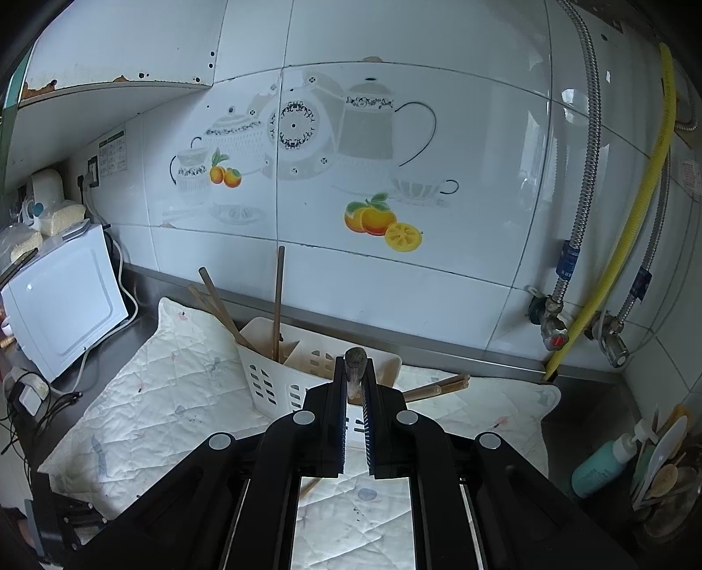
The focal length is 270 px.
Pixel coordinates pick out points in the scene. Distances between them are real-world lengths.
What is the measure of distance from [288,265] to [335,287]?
0.078 meters

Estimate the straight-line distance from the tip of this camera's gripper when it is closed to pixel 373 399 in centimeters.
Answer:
3.9

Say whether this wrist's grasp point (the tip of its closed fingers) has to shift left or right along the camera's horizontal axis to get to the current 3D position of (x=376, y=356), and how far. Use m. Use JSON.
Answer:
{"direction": "right", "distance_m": 0.030}

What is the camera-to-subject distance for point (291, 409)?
32.6cm

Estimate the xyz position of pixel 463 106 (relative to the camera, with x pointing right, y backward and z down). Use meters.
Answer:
(0.125, -0.223, -0.211)

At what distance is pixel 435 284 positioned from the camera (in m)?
0.341

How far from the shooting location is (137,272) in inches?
19.86

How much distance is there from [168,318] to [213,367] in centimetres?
17.2

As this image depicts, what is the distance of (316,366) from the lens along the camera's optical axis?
13.92 inches

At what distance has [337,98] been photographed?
0.255 meters

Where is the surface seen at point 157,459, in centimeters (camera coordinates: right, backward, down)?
(-27.6, -26.0, 23.1)

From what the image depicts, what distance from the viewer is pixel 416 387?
0.382m

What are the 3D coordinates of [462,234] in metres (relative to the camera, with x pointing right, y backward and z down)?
(0.135, -0.298, -0.077)

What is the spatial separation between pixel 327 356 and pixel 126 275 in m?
0.587

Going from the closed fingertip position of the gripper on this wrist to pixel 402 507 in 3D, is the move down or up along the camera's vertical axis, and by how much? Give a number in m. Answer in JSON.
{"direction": "down", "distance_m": 0.226}

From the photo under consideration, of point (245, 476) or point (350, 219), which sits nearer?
point (245, 476)

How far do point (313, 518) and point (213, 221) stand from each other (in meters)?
0.454

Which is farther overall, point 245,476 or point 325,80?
point 325,80

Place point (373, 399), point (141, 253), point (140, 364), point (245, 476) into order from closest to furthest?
point (245, 476), point (373, 399), point (140, 364), point (141, 253)

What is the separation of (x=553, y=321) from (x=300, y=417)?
0.316 meters

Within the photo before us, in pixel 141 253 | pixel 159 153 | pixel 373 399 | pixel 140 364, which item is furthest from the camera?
pixel 141 253

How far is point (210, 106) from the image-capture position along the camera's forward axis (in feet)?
0.946

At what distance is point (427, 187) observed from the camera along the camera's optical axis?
0.283 m

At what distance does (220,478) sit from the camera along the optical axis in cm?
5.2

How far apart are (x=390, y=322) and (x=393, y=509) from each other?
0.263 m

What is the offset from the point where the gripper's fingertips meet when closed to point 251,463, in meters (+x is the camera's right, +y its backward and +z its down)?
(-0.031, 0.064, 0.013)

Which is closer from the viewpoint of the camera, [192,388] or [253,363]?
[253,363]
